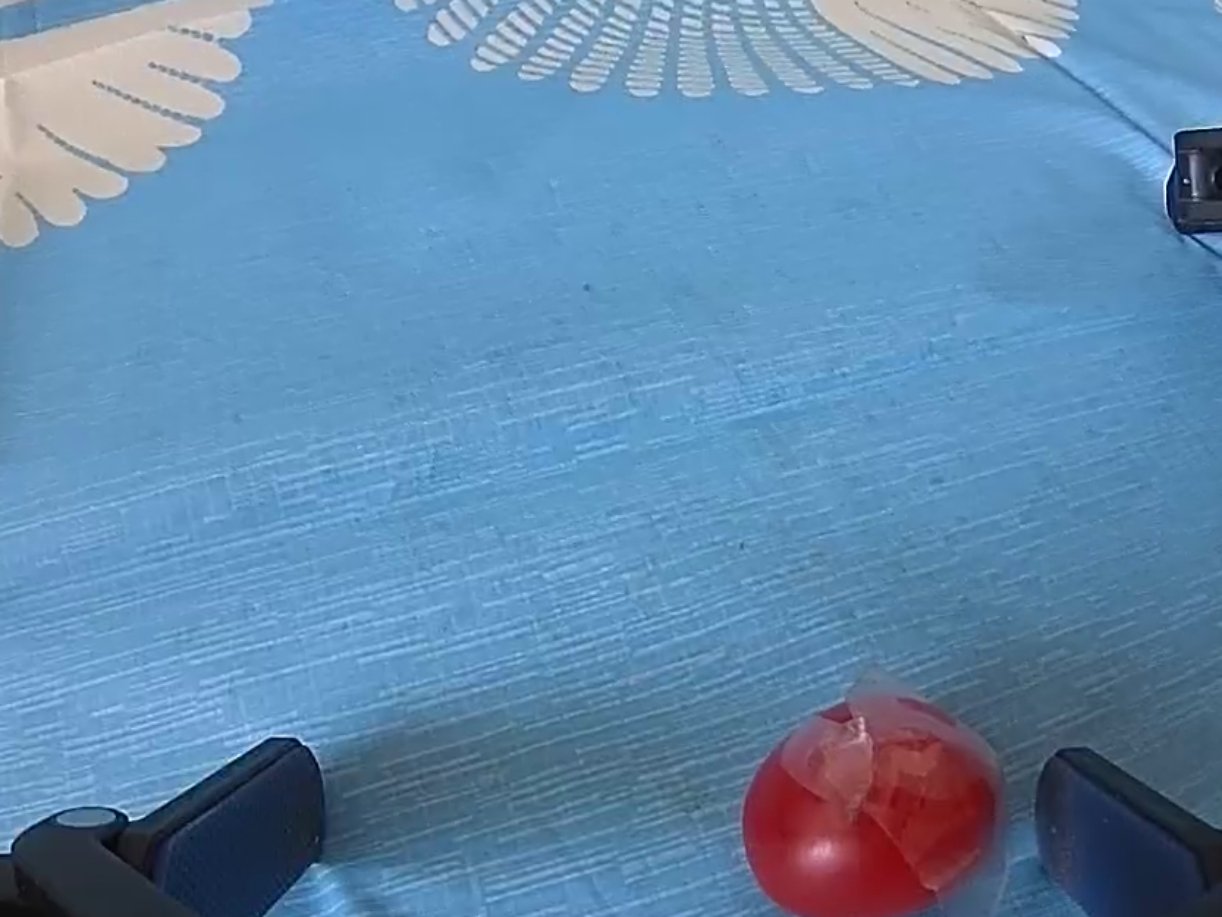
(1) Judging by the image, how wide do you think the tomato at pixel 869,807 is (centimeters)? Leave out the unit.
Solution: 3.2
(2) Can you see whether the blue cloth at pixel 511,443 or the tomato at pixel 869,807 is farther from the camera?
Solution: blue cloth
